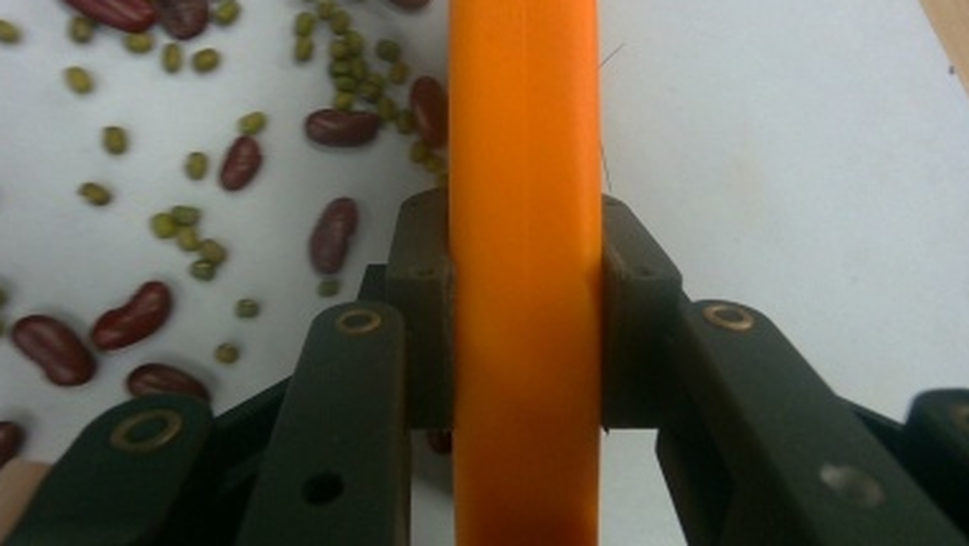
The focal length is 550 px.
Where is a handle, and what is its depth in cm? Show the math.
Pixel: (523, 128)
Edges: (452, 241), (602, 241)
Apparent size = 602 - 452 = 150 px
True size ≈ 1.9 cm
Distance from the camera = focal length × true size / apparent size = 550 × 1.9 / 150 = 7.0 cm
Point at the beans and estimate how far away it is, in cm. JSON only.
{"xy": [123, 318], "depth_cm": 10.1}
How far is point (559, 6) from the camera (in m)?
0.068
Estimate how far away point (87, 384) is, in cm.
10.1
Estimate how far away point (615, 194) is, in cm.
15.4
